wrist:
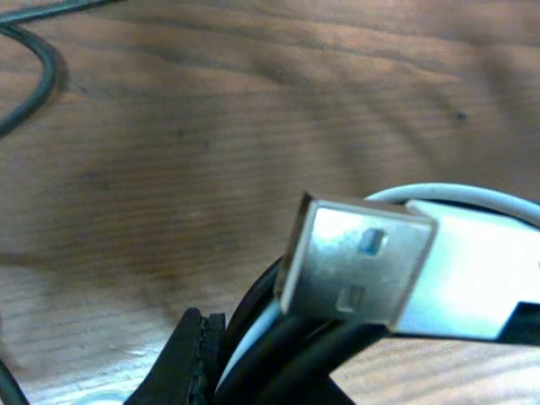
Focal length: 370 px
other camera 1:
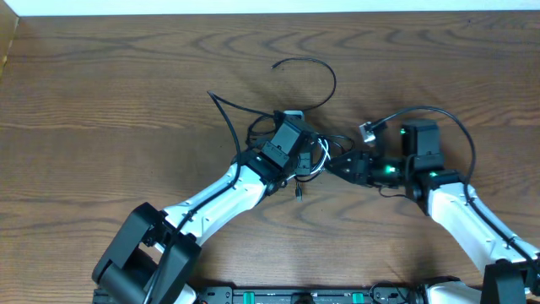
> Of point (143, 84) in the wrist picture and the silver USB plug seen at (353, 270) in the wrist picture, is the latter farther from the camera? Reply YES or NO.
NO
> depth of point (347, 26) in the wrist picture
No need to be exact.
0.19m
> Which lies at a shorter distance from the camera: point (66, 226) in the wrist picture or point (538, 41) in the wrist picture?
point (66, 226) in the wrist picture
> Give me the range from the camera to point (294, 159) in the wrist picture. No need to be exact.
0.17m
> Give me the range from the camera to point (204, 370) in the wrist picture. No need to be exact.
0.07m
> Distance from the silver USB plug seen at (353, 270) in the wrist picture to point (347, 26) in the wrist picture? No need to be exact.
0.17m
